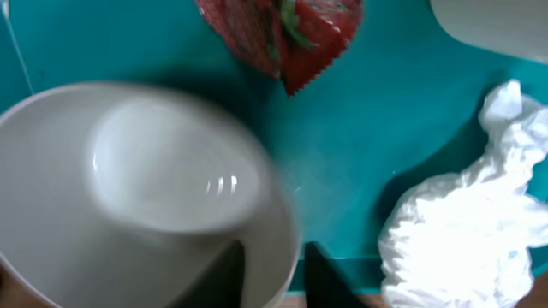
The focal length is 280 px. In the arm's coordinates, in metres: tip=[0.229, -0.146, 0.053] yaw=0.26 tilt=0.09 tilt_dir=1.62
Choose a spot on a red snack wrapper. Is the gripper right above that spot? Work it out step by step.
Red snack wrapper: pixel (288, 35)
Where the gripper would land: (271, 184)
Offset right in the image ≈ 0.005 m
Offset up in the image ≈ 0.068 m
Image right, in the arm's axes = (cos(yaw), sin(yaw)) = (cos(0.26), sin(0.26)) = (0.966, 0.257)
Image up, in the arm's axes = (-sin(yaw), cos(yaw)) = (-0.257, 0.966)
Move = offset right × image right + offset up × image up = 0.005 × (0.966, 0.257) + 0.068 × (-0.257, 0.966) = (-0.013, 0.067) m
Goal = tip + move = (0.229, -0.146) + (-0.013, 0.067) = (0.216, -0.079) m
Length of the move = √((-0.013)² + 0.067²) = 0.068 m
Lined up (within 0.02 m)? 0.068 ≥ 0.02, so no
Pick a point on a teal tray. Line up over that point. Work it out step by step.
Teal tray: pixel (378, 129)
Where the gripper would land: (271, 184)
Offset right in the image ≈ 0.053 m
Offset up in the image ≈ 0.028 m
Image right, in the arm's axes = (cos(yaw), sin(yaw)) = (cos(0.26), sin(0.26)) = (0.966, 0.257)
Image up, in the arm's axes = (-sin(yaw), cos(yaw)) = (-0.257, 0.966)
Move = offset right × image right + offset up × image up = 0.053 × (0.966, 0.257) + 0.028 × (-0.257, 0.966) = (0.044, 0.041) m
Goal = tip + move = (0.229, -0.146) + (0.044, 0.041) = (0.273, -0.105) m
Length of the move = √(0.044² + 0.041²) = 0.060 m
Lined up already (within 0.02 m)? 0.060 ≥ 0.02, so no
